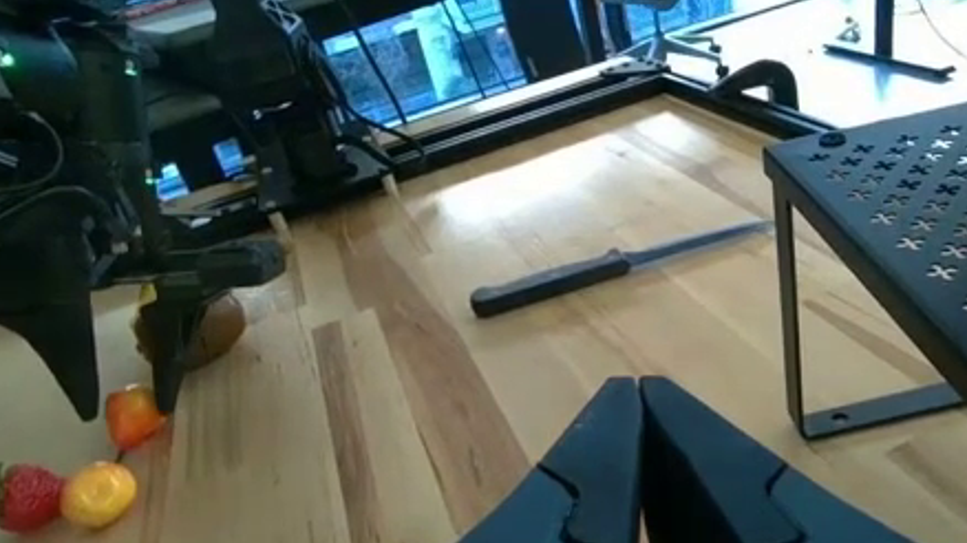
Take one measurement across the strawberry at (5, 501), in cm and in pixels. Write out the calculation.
True span ≈ 3.0 cm
Endpoints: (4, 527), (8, 466)
Apparent span = √((8 - 4)² + (527 - 466)²) = 61 px
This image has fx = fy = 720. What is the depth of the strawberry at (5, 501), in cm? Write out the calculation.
Distance = focal length · true span / apparent span = 720 · 3.0 / 61 = 35.4 cm
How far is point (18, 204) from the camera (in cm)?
33.9
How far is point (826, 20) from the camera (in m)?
3.634
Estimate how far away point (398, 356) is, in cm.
44.6
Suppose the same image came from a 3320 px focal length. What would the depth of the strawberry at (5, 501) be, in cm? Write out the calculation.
Distance = focal length · true span / apparent span = 3320 · 3.0 / 61 = 163.3 cm
